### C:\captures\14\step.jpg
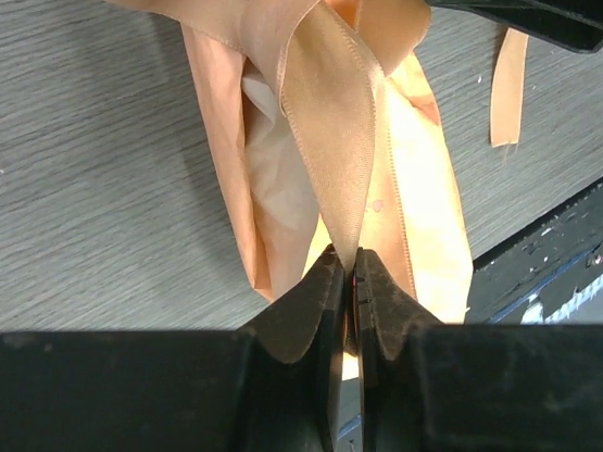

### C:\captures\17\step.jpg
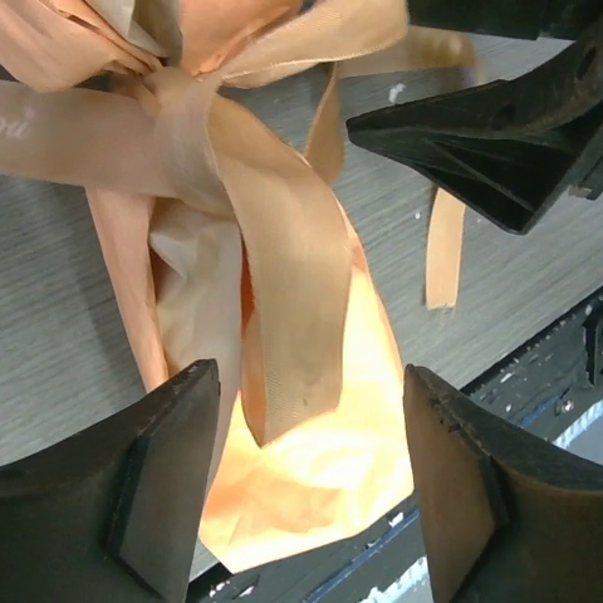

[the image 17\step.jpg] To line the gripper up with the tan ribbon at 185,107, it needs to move 2.7 centimetres left.
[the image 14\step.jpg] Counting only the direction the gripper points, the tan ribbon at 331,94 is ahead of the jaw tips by 1.7 centimetres.
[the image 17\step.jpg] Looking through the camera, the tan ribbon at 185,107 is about 12.5 centimetres away.
